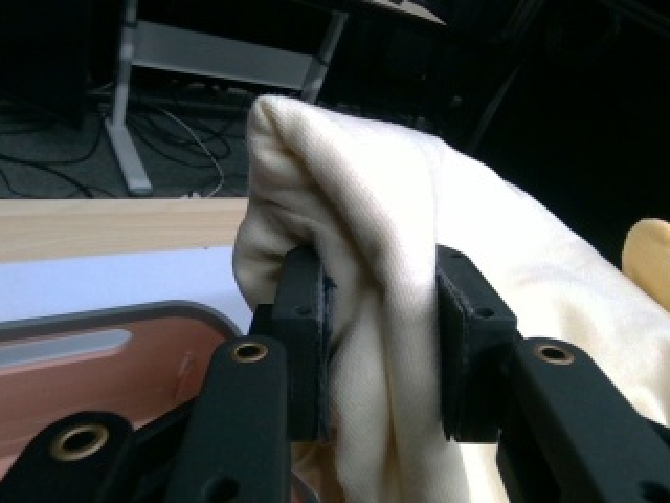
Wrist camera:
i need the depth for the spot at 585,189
1374 mm.
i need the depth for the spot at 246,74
1757 mm.
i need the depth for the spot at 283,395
62 mm.
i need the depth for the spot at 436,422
85 mm.
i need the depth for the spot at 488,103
1562 mm.
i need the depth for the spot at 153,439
65 mm.
